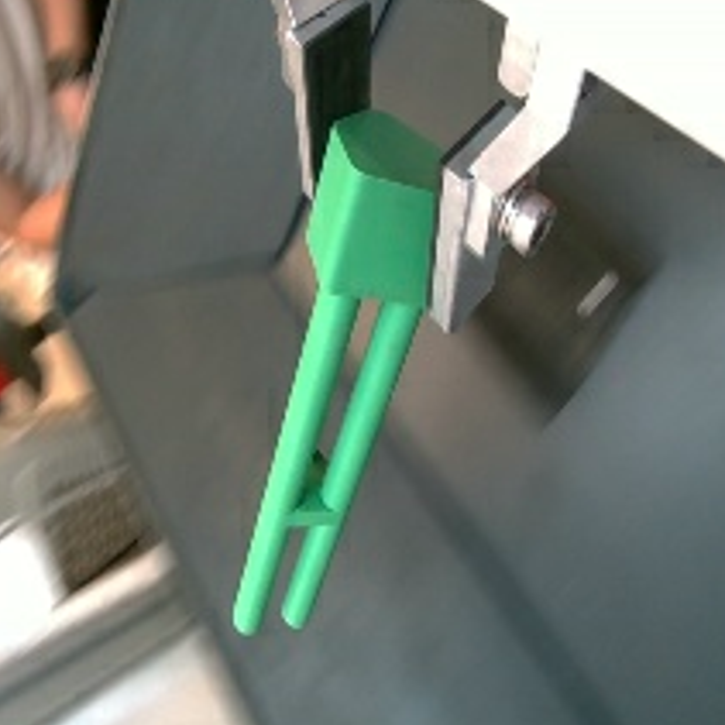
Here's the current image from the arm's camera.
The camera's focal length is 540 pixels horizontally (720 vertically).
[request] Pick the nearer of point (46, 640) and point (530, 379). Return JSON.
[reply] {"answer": "point (530, 379)"}
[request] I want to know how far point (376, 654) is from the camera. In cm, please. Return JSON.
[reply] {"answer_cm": 44.5}
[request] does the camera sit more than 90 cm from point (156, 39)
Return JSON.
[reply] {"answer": false}
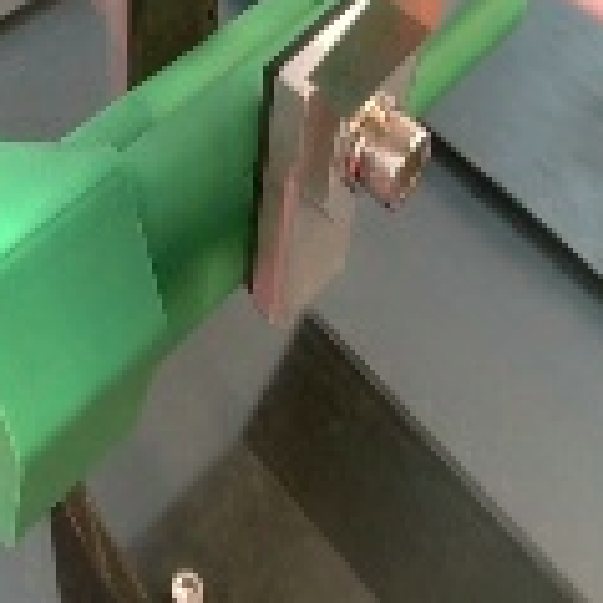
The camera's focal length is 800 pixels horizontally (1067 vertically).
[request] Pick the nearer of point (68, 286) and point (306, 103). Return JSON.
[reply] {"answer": "point (68, 286)"}
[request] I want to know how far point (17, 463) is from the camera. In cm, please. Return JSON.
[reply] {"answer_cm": 8.3}
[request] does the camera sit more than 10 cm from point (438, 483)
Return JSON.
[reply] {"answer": true}
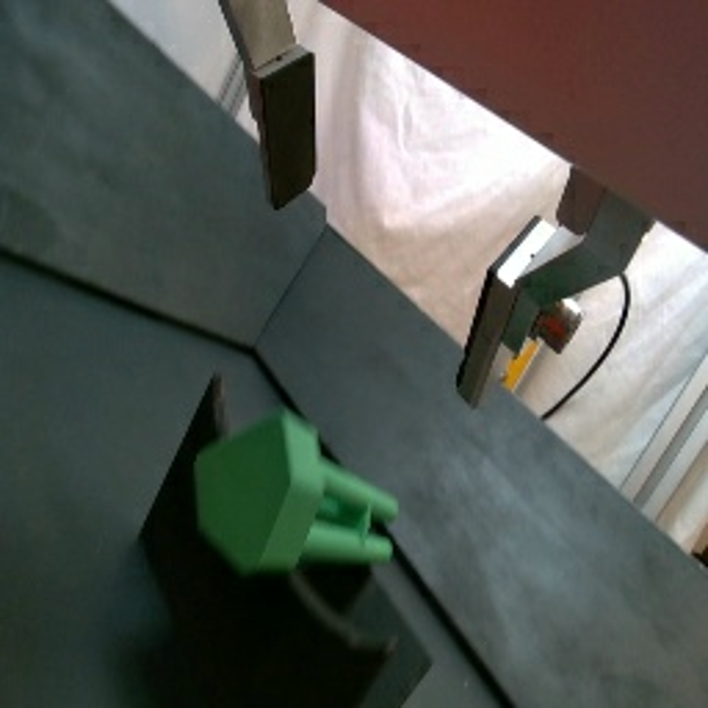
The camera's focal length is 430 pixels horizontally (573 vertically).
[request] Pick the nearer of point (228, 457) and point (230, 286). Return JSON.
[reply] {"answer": "point (228, 457)"}
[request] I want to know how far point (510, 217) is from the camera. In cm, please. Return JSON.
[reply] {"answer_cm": 60.0}
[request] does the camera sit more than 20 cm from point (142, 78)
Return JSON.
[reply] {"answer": true}
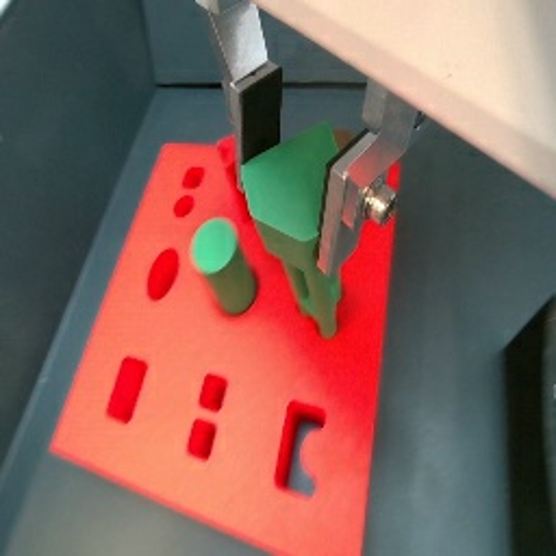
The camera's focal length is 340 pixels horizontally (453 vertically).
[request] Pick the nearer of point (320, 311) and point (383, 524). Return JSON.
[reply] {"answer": "point (320, 311)"}
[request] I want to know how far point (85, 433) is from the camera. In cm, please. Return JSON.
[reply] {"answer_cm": 25.3}
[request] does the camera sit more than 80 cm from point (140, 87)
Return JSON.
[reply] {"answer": false}
